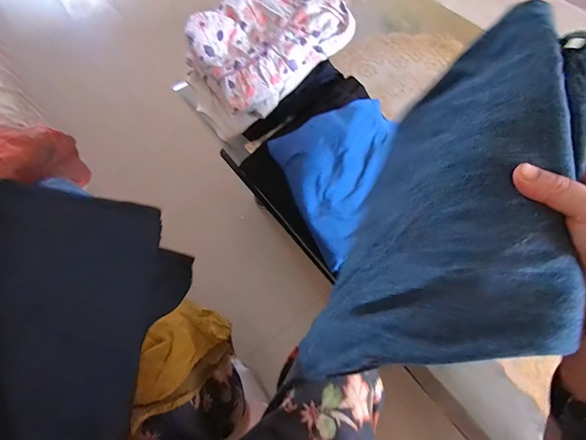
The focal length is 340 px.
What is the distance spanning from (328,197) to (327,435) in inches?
13.76

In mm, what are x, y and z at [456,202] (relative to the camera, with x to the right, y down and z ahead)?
(136, -15, 279)

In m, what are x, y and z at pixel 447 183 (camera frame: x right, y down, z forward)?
(0.134, -0.032, 0.292)

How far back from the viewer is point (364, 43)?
88.1 centimetres

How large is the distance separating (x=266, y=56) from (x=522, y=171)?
51.9 centimetres

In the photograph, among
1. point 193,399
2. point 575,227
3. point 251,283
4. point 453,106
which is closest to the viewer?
point 575,227

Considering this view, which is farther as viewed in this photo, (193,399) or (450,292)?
(193,399)

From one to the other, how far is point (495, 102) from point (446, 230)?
113 mm

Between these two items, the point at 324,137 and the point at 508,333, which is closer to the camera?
the point at 508,333

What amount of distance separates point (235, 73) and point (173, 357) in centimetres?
51.5

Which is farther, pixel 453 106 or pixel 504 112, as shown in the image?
pixel 453 106

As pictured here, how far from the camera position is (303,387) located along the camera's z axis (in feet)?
1.594

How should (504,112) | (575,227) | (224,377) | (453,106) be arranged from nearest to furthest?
(575,227), (504,112), (453,106), (224,377)

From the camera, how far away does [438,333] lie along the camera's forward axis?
260 mm

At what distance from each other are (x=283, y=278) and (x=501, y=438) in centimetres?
75.7

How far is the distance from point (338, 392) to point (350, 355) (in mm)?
193

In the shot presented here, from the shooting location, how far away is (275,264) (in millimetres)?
1175

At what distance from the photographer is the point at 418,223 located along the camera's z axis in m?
0.308

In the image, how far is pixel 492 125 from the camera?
0.888 feet

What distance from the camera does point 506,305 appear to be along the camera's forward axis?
0.241 metres

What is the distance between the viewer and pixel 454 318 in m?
0.255

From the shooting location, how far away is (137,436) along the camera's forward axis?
47.0 centimetres

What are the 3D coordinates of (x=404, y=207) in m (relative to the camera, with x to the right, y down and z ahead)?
(0.113, -0.013, 0.339)
